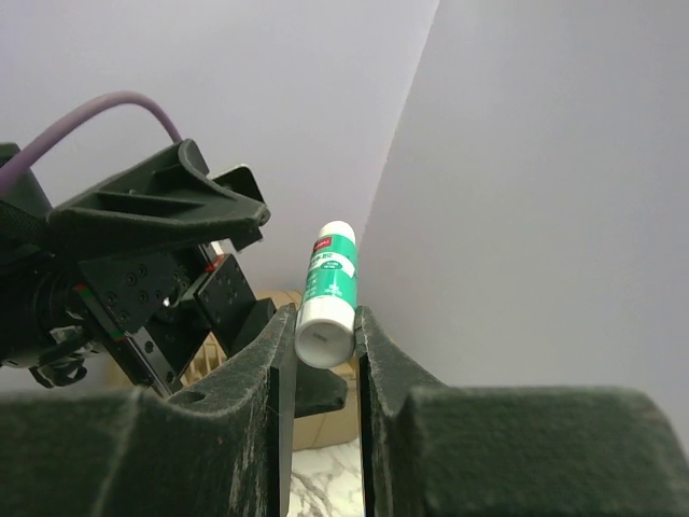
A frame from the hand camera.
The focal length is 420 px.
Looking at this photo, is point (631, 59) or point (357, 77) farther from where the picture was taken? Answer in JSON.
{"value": "point (357, 77)"}
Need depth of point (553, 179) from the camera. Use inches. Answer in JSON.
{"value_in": 25.1}
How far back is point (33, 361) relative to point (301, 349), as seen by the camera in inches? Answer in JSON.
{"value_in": 4.2}
